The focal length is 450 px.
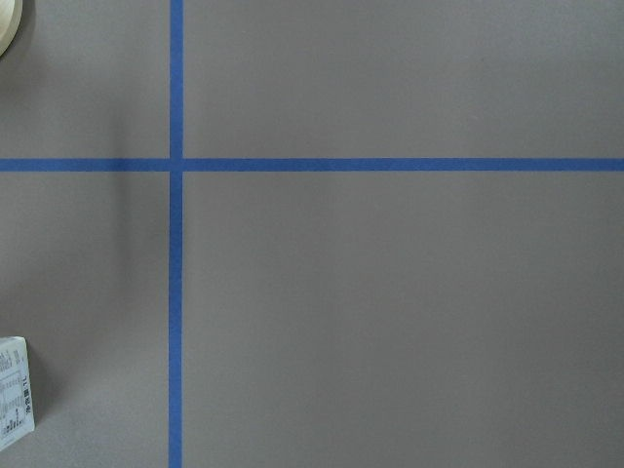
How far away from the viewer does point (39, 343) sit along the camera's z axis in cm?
34.3

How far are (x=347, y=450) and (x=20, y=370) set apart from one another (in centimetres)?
24.9

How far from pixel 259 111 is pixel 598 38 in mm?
268

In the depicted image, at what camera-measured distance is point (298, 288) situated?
1.132ft

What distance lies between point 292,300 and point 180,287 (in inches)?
3.35

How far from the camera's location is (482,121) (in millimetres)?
348

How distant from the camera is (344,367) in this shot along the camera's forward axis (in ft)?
1.130

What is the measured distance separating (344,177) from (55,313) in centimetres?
24.3

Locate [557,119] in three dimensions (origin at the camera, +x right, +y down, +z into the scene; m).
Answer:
(0.188, -0.090, 0.348)

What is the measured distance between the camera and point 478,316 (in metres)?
0.345

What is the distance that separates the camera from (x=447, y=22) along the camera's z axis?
13.73 inches

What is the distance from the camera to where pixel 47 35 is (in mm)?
347

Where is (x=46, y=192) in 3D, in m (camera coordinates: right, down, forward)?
(-0.203, -0.034, 0.345)

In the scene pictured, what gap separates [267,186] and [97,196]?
0.130 metres

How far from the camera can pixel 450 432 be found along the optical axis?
344 millimetres

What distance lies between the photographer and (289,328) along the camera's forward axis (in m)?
0.345

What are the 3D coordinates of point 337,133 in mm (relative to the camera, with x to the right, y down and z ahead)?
(19, -79, 347)

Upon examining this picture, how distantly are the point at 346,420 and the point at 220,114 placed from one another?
25.2 centimetres
